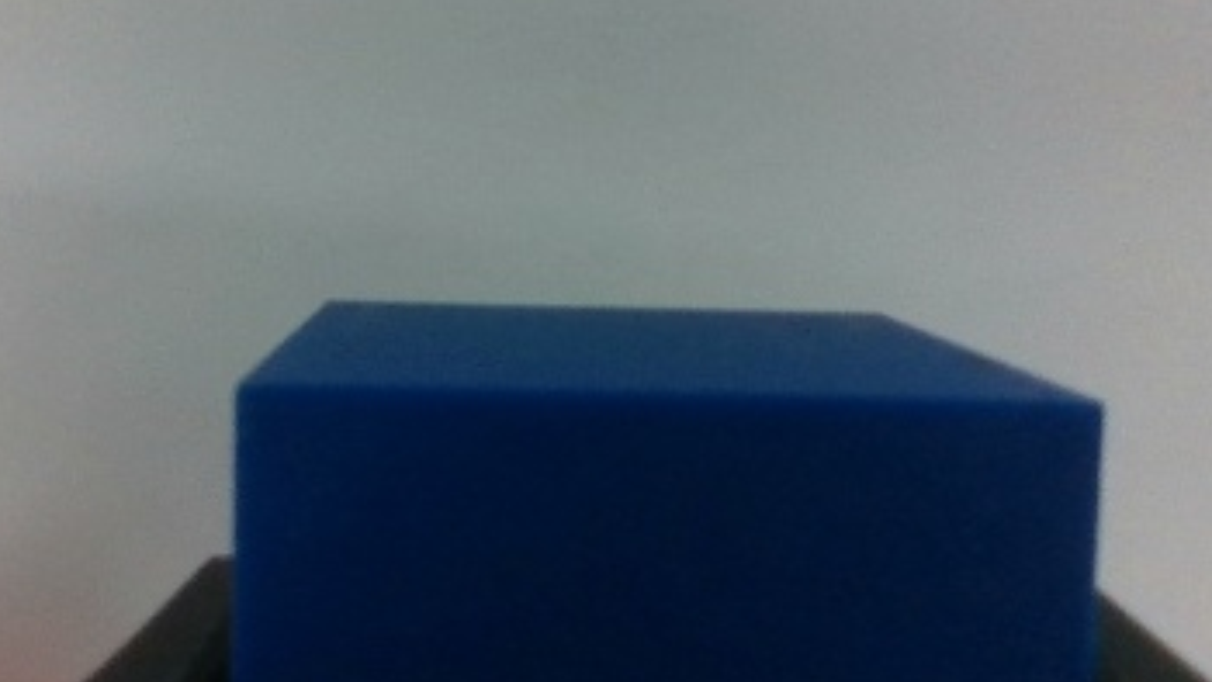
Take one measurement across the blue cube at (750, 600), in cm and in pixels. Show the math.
True span ≈ 5.5 cm
Edges: (237, 600), (1092, 600)
Span in the image = 1092 − 237 = 855 px
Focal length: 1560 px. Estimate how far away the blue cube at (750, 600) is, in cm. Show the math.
Depth = focal length × true span ÷ span in the image = 1560 × 5.5 ÷ 855 = 10.0 cm
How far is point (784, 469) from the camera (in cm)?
10.0
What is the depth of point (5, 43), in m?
0.305
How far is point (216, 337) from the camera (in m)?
0.300
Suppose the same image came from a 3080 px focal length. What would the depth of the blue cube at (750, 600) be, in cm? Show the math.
Depth = focal length × true span ÷ span in the image = 3080 × 5.5 ÷ 855 = 19.8 cm
